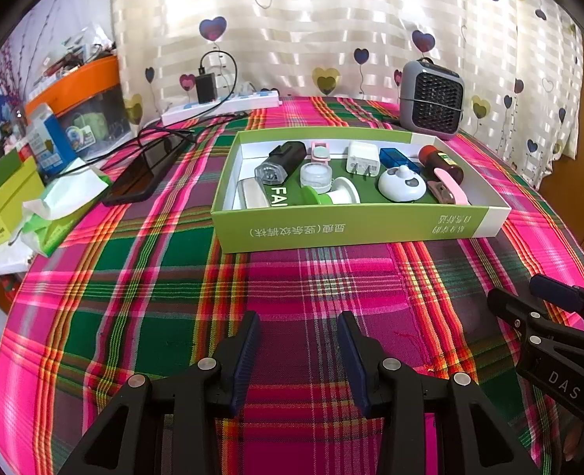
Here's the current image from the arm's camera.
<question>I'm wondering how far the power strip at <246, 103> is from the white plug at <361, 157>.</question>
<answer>0.331 meters</answer>
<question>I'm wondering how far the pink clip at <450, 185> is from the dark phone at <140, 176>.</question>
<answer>0.328 meters</answer>
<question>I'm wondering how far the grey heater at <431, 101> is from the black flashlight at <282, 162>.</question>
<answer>0.288 meters</answer>
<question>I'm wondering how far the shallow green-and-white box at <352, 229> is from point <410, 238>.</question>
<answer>0.048 meters</answer>
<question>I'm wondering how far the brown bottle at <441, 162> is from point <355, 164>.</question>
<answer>0.093 meters</answer>
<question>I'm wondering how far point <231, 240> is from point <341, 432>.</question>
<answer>0.124 meters</answer>
